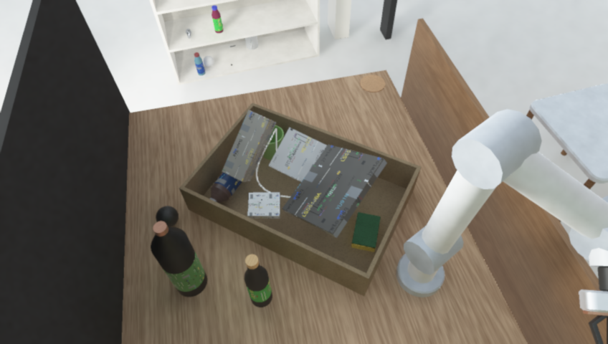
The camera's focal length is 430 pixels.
I'm trying to figure out if the bottle at x=178, y=259 or the spot at pixel x=231, y=169 is closer to the camera. Which?
Answer:
The bottle at x=178, y=259
What's the spatial distance between the box at x=249, y=146 and the bottle at x=178, y=259? Round it.
Answer:
Around 0.4 meters
Estimate the camera's range to the box at x=249, y=146. Round it.
Answer:
Around 1.3 meters
Estimate how far from the lens the ball at x=167, y=216 is. Round it.
Answer:
Around 1.3 meters
